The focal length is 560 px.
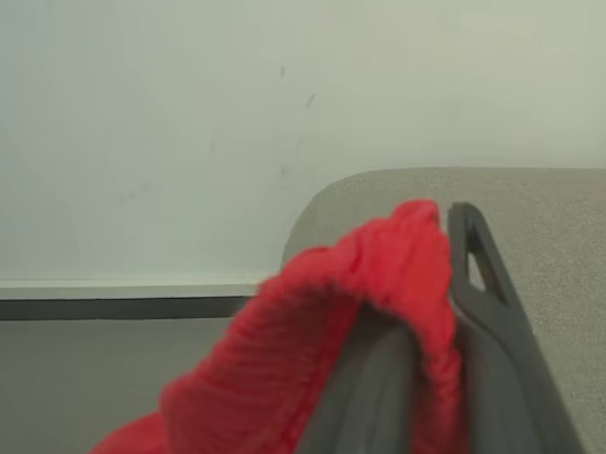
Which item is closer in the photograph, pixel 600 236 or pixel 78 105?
pixel 600 236

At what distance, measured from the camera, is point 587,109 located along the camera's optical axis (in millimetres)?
618

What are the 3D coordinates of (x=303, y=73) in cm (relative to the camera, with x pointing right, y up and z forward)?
(0.1, 17.9, 65.4)

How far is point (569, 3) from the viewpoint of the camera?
1.829 ft

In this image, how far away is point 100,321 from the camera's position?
0.876 m

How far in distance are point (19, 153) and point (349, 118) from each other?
39.5 centimetres

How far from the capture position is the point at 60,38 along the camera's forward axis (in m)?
0.675

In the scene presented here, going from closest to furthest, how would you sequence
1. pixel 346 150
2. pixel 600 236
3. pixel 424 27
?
pixel 600 236 < pixel 424 27 < pixel 346 150

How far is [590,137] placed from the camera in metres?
0.636

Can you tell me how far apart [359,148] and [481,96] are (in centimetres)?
16.7

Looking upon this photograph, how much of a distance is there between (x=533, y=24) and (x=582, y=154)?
7.39 inches

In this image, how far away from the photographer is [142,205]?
2.559ft

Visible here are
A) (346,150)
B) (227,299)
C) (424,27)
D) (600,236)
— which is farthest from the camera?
(227,299)

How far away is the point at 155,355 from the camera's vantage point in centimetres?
82.1

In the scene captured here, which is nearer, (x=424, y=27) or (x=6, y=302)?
(x=424, y=27)

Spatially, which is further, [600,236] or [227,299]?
[227,299]

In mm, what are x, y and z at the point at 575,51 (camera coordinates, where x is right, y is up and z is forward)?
(314, 210, 583)

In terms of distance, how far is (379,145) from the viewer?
2.259 ft

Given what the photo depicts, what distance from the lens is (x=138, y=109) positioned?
2.324 feet

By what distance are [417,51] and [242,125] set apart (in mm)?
229

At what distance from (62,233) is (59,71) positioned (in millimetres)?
223

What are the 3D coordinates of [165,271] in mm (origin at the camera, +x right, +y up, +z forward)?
(-179, -59, 835)

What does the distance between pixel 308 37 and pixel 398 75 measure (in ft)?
0.357
